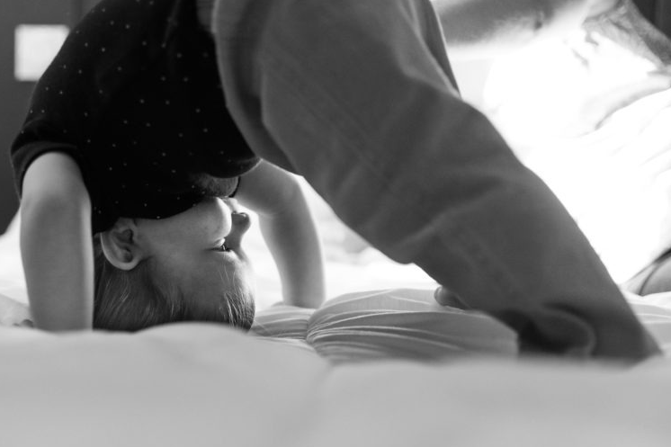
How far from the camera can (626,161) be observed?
1324mm

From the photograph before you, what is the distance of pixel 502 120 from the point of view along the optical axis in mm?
1553

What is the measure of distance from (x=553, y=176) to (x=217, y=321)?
2.71ft

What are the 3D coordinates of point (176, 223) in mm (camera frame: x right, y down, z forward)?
(-180, 0, 802)

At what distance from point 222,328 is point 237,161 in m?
0.35

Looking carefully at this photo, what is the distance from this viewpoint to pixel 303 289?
103cm

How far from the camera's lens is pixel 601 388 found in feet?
0.95

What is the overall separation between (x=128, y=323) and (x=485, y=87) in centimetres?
112

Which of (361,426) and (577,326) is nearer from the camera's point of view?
(361,426)

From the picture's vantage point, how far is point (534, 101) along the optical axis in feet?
5.02

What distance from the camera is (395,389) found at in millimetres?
298

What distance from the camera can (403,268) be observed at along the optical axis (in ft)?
4.57

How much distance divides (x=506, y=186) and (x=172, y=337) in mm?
214

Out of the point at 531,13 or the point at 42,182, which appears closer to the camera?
the point at 42,182

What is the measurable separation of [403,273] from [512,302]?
94 centimetres

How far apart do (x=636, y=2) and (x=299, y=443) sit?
1.75 m

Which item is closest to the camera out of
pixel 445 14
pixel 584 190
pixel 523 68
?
pixel 445 14

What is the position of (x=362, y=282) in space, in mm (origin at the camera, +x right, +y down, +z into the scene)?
(47, 104, 1242)

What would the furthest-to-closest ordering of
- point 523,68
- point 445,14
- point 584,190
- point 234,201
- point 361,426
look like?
1. point 523,68
2. point 584,190
3. point 234,201
4. point 445,14
5. point 361,426

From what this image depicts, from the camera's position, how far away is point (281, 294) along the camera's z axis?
3.77 feet

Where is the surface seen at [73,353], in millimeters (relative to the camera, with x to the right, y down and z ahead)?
(-124, 61, 334)

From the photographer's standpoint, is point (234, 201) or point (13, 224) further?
point (13, 224)

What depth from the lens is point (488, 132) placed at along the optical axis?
457 millimetres
